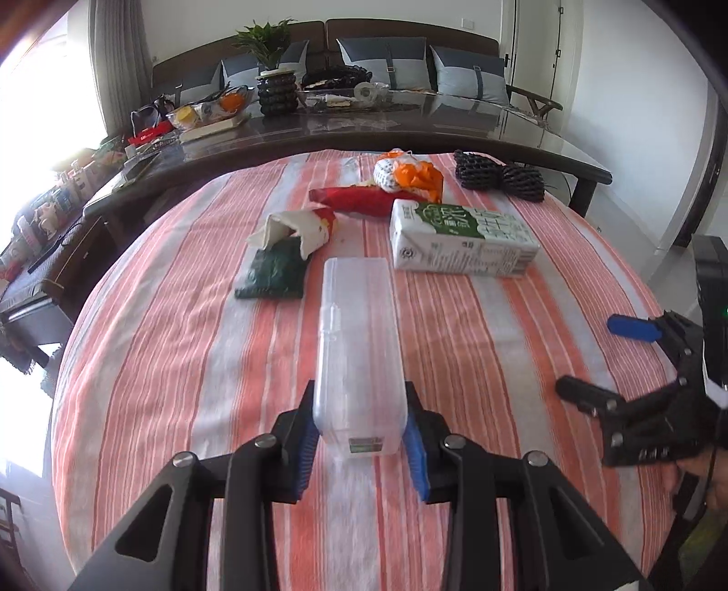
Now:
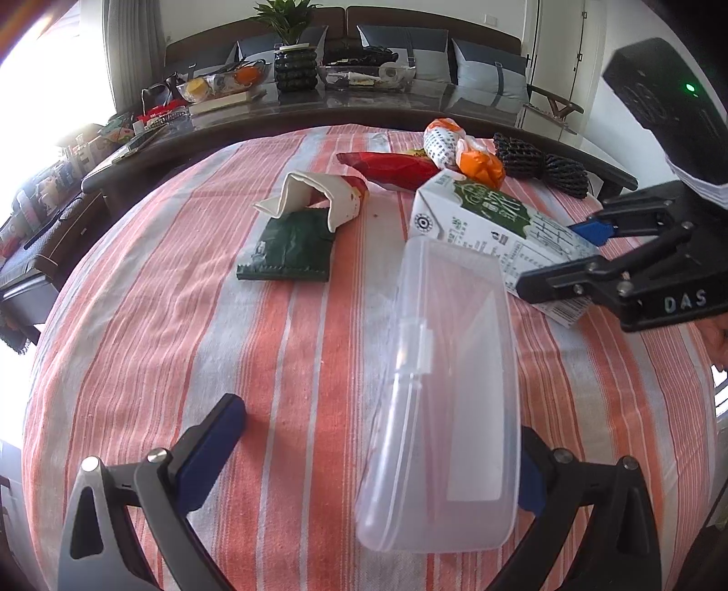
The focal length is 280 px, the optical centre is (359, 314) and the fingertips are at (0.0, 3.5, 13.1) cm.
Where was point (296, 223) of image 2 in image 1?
[277, 253]
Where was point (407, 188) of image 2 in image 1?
[368, 214]
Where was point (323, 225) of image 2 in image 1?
[298, 254]
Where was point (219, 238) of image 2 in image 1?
[218, 265]
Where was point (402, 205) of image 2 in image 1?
[365, 229]
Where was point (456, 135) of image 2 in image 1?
[398, 168]
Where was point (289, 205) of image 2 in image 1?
[272, 238]
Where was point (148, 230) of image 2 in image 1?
[157, 259]
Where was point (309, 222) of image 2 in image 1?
[287, 252]
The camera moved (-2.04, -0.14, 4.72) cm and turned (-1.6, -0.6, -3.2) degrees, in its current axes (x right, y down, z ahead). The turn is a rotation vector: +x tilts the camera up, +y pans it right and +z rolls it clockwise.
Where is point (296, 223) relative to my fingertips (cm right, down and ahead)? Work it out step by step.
Same point in image 1: (277, 253)
Lens distortion: small
Corrected for the turn = (277, 253) rotated by (1.6, 0.6, 3.2) degrees = (283, 241)
Shift in y = 241 − 223 = 18 px
Pixels from centre = 241 − 314 = -73 px
Depth = (focal length × move down − pixels from centre × move ahead) / shift = (280 × (-0.14) − (-73) × 4.72) / 18 = (-39.2 − (-344.56)) / 18 = 305.36 / 18 = 17.0 cm
Right of the camera ≈ -4.0 cm
Down from the camera ≈ -5.8 cm
Offset = (right, down, depth) − fingertips = (-4.0, -5.8, 17.0) − (0.0, 3.5, 13.1) = (-4.0, -9.3, 3.9) cm
If I closed now, would that point be between the fingertips? no
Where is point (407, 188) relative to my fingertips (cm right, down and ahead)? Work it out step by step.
Same point in image 1: (368, 214)
Lens distortion: too large to triangulate
Depth by eye ≈ 19.6 cm
Right of the camera ≈ 3.7 cm
Down from the camera ≈ -9.6 cm
Offset = (right, down, depth) − fingertips = (3.7, -9.6, 19.6) − (0.0, 3.5, 13.1) = (3.7, -13.1, 6.5) cm
If I closed now, would that point be between the fingertips? no
